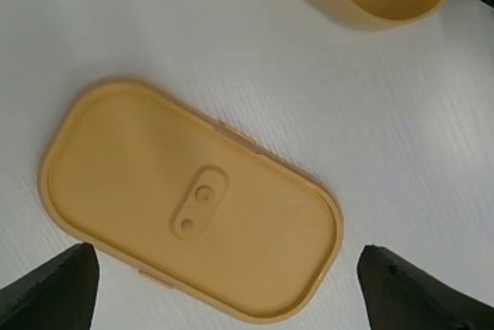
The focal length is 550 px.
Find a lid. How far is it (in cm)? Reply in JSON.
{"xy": [148, 179], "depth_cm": 32.4}
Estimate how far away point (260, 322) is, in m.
0.344
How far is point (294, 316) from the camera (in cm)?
35.6
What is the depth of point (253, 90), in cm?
33.3
